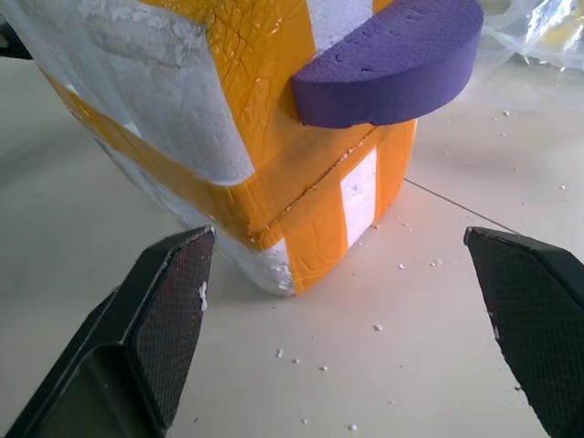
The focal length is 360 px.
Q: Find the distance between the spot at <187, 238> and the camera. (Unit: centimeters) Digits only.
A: 8
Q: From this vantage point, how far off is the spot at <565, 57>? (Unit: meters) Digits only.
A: 0.32
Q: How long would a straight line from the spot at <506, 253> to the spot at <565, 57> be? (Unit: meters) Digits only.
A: 0.34
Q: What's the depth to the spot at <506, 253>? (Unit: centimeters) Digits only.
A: 8
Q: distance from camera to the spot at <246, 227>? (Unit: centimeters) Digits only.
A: 16
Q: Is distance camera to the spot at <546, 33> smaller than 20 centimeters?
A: No
